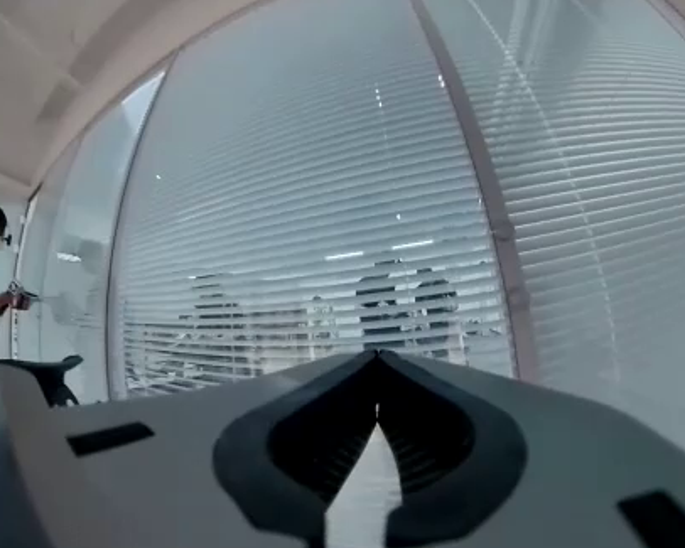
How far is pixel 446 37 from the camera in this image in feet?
1.407

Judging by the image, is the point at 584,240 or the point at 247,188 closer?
the point at 584,240

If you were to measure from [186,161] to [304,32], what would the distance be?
54.2 cm

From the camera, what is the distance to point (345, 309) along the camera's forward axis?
44.1 centimetres

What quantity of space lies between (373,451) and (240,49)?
1.190 meters

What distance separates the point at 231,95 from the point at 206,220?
40.7cm

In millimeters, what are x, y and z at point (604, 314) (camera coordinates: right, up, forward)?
(416, -89, 292)

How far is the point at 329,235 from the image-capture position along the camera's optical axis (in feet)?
1.534

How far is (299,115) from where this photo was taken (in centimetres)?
53.4

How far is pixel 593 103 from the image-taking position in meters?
0.302

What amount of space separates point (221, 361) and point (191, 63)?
1145 millimetres

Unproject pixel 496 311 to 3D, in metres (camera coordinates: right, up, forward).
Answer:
(0.236, -0.066, 0.357)

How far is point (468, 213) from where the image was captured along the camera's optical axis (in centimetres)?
38.6

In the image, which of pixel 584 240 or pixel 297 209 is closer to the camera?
pixel 584 240

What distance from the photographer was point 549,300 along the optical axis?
32.7 cm

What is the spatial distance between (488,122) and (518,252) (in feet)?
0.867

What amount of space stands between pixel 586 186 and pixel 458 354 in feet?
1.241

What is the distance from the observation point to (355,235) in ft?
1.479

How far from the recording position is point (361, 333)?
1.388 feet

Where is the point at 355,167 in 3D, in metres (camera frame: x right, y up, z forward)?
(0.021, 0.206, 0.468)

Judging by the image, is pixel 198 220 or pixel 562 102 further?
pixel 198 220
